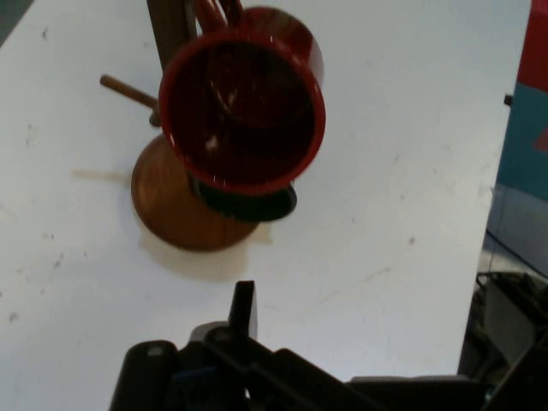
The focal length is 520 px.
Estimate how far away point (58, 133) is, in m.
0.582
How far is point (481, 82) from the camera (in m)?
0.626
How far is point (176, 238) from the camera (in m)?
0.518
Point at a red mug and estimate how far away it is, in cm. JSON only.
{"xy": [242, 109], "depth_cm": 38.4}
